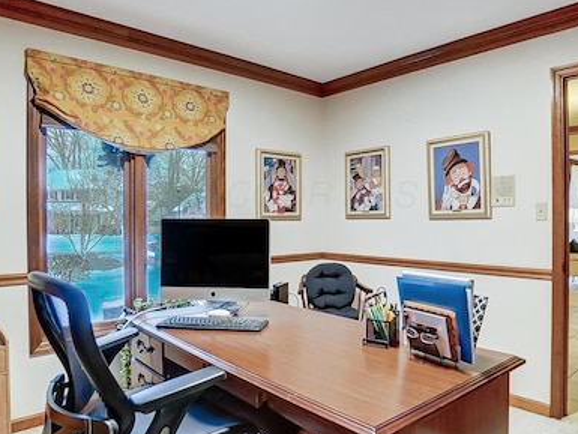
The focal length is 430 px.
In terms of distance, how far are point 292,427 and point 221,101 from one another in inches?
99.4

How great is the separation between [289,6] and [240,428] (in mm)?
2291

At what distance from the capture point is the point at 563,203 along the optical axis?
8.66 ft

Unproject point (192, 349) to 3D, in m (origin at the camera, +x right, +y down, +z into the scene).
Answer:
(-0.36, 0.50, 1.72)

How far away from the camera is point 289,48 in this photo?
10.9ft

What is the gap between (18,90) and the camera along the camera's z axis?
267 centimetres

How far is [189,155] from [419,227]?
6.39 feet

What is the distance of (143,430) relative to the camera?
1.63m

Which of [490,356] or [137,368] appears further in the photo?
[137,368]

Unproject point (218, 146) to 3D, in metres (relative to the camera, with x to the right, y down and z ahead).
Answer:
(-0.57, -0.59, 3.55)

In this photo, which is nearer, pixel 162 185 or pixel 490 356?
pixel 490 356

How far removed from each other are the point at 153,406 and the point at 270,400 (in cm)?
34

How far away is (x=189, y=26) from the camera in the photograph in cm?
295

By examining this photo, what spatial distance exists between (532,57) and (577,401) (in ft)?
7.75

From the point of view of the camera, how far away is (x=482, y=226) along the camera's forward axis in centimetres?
305

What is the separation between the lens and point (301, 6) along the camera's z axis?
102 inches

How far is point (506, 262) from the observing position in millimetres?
2916

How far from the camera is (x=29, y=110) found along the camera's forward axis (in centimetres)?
271

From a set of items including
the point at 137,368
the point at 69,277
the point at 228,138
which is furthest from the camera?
the point at 228,138

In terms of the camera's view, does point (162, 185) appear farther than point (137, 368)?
Yes

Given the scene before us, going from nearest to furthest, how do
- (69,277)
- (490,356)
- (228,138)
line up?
(490,356), (69,277), (228,138)

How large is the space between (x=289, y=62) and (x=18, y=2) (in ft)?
6.24

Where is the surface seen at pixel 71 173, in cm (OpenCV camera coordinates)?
(-143, -30, 295)
